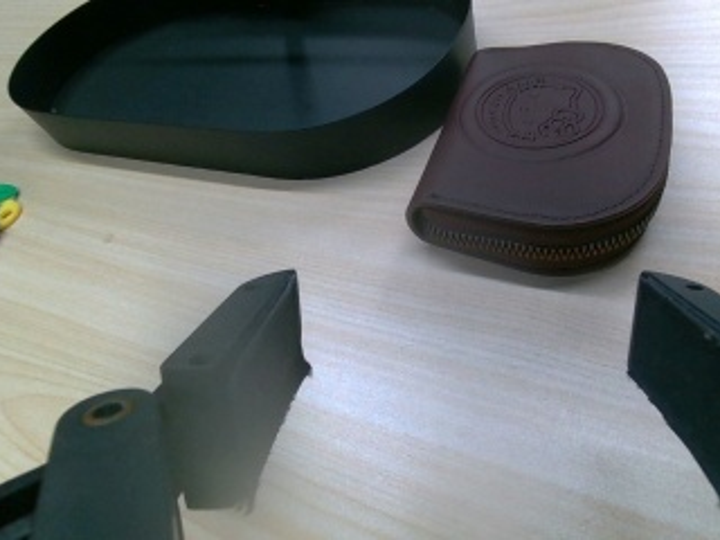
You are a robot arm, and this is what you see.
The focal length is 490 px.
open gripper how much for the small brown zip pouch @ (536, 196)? 8.4 cm
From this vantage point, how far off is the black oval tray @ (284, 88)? 27.6 cm
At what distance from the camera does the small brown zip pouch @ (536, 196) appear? 16.3 cm
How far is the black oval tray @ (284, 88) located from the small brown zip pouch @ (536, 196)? 18.0 cm
